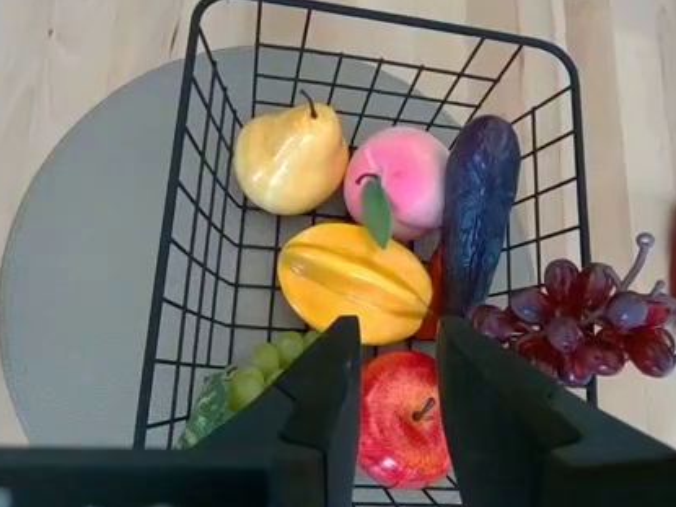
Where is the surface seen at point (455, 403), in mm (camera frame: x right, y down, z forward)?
(20, 26, 91)

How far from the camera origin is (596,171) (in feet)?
1.463

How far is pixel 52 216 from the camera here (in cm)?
35.2

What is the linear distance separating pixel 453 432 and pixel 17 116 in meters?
0.387

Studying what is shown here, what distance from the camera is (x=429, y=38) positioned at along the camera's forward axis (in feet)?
1.464

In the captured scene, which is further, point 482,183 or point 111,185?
point 111,185

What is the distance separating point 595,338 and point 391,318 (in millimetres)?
116

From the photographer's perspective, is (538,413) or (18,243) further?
(18,243)

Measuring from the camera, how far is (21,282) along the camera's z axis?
0.338 meters

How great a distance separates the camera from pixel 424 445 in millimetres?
293

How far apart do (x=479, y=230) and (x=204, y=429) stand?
7.64 inches

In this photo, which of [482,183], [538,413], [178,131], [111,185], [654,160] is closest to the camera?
[538,413]

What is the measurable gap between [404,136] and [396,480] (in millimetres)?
213

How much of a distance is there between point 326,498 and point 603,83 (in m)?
0.503

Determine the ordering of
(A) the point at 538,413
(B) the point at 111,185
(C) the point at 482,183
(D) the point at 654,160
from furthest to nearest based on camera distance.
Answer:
(D) the point at 654,160
(B) the point at 111,185
(C) the point at 482,183
(A) the point at 538,413

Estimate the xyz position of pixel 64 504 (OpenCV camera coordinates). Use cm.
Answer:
(-1.8, 1.7, 3.4)

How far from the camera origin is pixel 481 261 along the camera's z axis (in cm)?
33.0

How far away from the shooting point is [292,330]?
36.2 cm

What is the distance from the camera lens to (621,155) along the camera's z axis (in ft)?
1.490

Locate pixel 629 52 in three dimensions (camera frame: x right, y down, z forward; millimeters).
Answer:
(267, -184, 482)

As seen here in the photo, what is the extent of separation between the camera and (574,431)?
0.204 ft

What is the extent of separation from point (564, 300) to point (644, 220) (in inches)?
9.52

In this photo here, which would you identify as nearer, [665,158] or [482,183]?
[482,183]
